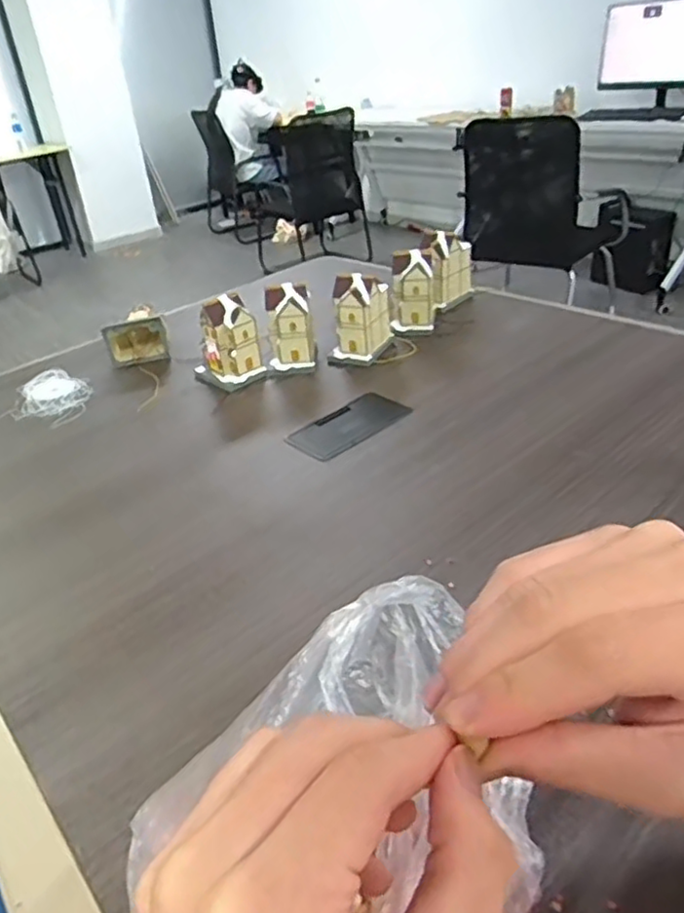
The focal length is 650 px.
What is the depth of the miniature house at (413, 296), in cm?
105.7
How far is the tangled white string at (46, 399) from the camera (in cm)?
99.6
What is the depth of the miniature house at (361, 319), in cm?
99.1
